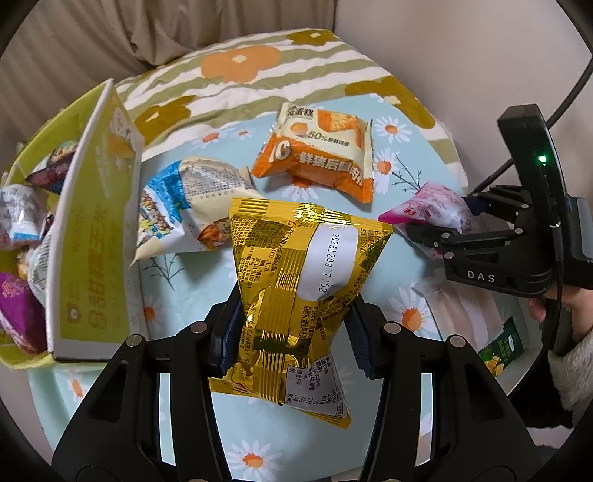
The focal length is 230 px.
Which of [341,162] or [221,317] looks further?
[341,162]

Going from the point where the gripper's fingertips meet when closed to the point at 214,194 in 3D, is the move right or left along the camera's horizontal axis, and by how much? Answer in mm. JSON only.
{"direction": "left", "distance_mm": 59}

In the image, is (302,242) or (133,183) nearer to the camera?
(302,242)

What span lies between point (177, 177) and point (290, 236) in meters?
0.108

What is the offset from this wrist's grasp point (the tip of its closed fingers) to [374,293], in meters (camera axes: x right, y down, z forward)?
(0.072, 0.026, 0.066)

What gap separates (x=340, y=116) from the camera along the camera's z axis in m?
0.207

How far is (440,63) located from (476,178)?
41.5 cm

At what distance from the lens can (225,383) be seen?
92 millimetres

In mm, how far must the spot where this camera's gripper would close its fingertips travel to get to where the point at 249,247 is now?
41

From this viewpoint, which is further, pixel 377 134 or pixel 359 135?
pixel 377 134

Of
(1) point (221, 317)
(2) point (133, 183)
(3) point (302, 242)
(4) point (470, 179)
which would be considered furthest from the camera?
(4) point (470, 179)

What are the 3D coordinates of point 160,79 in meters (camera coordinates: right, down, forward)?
(-0.525, -0.574, 0.630)

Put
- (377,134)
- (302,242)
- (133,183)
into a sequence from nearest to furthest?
(302,242) → (133,183) → (377,134)

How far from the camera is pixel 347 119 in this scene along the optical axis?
20.7 cm

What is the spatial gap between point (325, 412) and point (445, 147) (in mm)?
649

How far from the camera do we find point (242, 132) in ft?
0.936

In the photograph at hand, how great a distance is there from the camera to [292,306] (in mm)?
90

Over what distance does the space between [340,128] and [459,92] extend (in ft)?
2.179

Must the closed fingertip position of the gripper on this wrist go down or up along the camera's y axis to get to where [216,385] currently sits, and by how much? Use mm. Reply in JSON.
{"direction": "down", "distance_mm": 46}

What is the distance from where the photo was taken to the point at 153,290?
198mm

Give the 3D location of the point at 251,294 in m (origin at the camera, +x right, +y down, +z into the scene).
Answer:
(-0.020, 0.029, 0.095)

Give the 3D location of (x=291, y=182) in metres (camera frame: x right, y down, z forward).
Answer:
(-0.005, -0.049, 0.246)

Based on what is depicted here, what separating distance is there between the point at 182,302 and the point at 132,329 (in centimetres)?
6.0

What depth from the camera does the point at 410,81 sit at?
2.236ft

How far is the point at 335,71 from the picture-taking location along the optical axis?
61.9 centimetres

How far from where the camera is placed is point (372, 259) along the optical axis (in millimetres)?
103

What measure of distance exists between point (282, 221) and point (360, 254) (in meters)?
0.044
